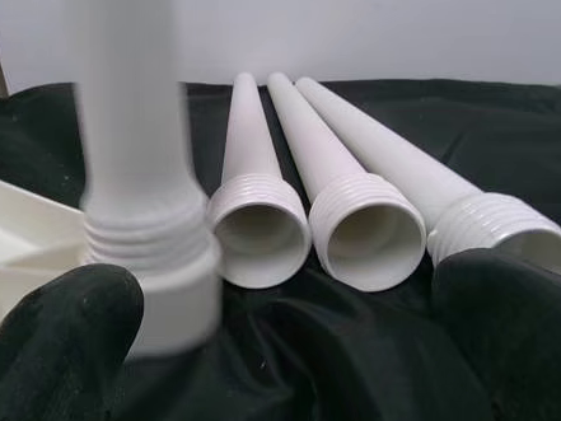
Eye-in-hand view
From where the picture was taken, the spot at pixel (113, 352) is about 8 cm away.
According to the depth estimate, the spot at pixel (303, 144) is 37 cm from the camera.
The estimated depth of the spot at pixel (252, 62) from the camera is 63 cm.
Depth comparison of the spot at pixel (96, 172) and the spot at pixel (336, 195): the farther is the spot at pixel (336, 195).
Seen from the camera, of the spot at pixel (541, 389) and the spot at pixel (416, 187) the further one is the spot at pixel (416, 187).
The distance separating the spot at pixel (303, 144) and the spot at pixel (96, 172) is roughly 20 cm.
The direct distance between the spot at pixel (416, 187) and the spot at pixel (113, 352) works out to 23 cm.
